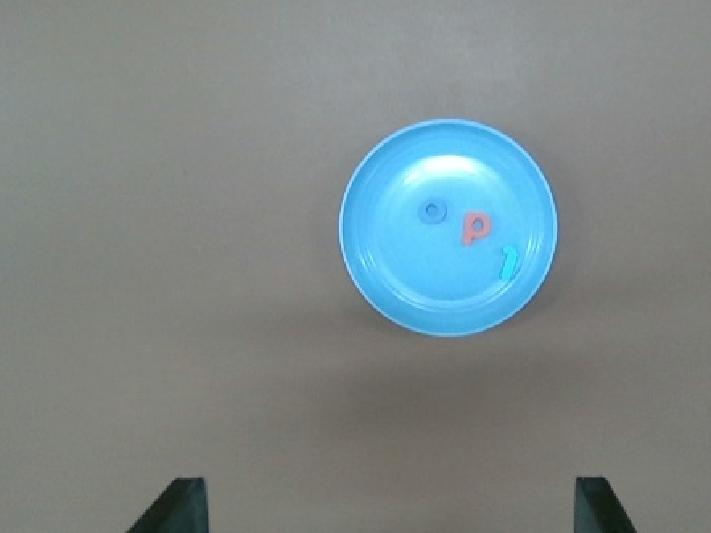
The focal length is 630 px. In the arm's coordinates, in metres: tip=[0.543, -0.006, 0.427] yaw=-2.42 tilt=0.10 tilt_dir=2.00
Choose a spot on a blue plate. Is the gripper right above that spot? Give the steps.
Blue plate: at (447, 219)
Going straight down, the gripper lands at: (434, 239)
Gap right in the picture ≈ 0.012 m
Gap up in the picture ≈ 0.018 m
Picture right, in the arm's axes = (cos(yaw), sin(yaw)) = (cos(-2.42), sin(-2.42)) = (-0.751, -0.661)
Picture up, in the arm's axes = (-sin(yaw), cos(yaw)) = (0.661, -0.751)
Move = gap right × picture right + gap up × picture up = 0.012 × (-0.751, -0.661) + 0.018 × (0.661, -0.751) = (0.003, -0.021) m
Goal = tip + move = (0.543, -0.006) + (0.003, -0.021) = (0.546, -0.027) m
Distance to move = √(0.003² + (-0.021)²) = 0.021 m
Lined up (within 0.02 m)? 0.021 ≥ 0.02, so no
